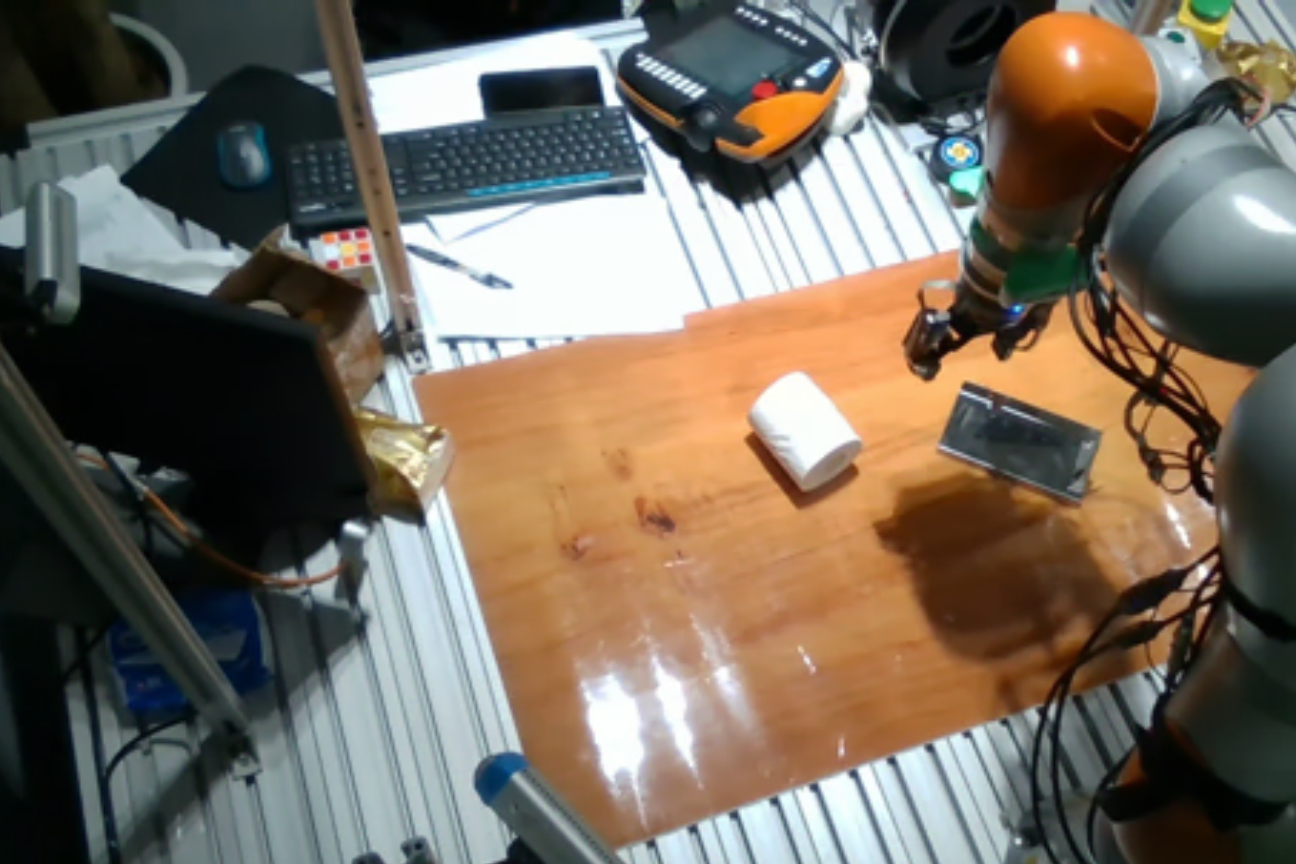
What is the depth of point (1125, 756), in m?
0.989
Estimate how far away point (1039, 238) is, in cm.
109.0
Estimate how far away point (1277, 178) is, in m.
0.836
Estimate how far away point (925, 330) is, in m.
1.244
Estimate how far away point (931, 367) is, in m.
1.305
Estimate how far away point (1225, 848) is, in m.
0.932
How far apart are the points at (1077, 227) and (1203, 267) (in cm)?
26.4
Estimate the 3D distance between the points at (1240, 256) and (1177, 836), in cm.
41.6
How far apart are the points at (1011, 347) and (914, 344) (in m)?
0.118
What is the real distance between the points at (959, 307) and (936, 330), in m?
0.030
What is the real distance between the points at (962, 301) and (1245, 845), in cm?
55.2
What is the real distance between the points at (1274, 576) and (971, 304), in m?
0.516
